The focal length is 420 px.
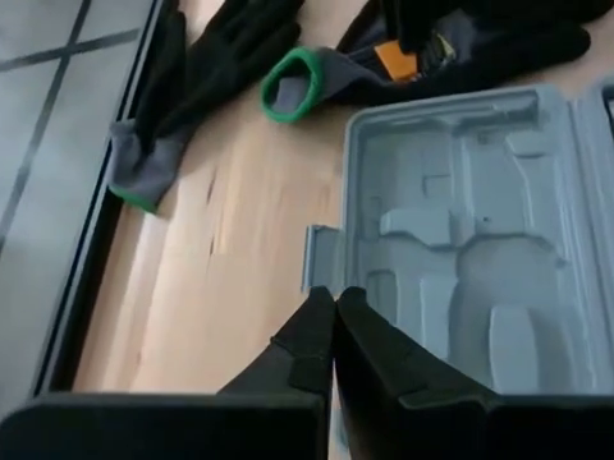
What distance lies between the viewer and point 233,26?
1.162 ft

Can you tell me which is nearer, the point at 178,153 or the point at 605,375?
the point at 605,375

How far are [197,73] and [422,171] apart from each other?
0.22m

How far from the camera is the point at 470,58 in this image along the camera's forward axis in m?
0.27

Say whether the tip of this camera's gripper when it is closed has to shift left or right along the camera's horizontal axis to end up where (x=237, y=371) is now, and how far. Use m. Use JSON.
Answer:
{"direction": "left", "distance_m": 0.051}

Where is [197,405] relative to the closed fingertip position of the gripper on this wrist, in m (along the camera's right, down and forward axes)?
(-0.015, -0.005, -0.075)

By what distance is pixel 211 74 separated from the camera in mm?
344

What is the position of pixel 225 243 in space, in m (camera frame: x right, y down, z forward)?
(-0.060, 0.010, 0.303)

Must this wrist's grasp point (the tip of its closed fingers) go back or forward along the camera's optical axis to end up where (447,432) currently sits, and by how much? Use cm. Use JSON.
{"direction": "back", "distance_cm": 6.8}

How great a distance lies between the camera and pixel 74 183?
1.57 meters

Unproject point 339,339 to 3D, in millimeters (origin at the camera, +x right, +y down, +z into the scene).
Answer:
(7, 23, 87)

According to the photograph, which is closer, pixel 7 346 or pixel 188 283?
pixel 188 283

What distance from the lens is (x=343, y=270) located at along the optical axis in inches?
9.70

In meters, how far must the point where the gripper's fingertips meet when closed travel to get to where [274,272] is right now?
0.17

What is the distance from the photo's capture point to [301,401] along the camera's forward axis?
1.38 inches

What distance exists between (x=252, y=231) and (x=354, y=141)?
9.6cm

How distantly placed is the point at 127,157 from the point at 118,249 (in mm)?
77

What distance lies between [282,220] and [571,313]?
0.581ft

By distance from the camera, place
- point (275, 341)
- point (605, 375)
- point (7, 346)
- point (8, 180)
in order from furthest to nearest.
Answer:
point (8, 180) > point (7, 346) > point (605, 375) > point (275, 341)

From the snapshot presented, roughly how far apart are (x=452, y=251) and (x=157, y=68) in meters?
0.30

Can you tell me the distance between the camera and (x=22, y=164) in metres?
1.72

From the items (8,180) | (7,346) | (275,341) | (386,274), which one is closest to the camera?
(275,341)

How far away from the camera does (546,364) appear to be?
0.639 ft

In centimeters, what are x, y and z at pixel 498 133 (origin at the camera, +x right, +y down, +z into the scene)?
(11.0, -5.6, 24.4)

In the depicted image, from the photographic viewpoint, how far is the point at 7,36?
7.134ft

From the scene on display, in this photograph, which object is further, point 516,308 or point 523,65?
point 523,65
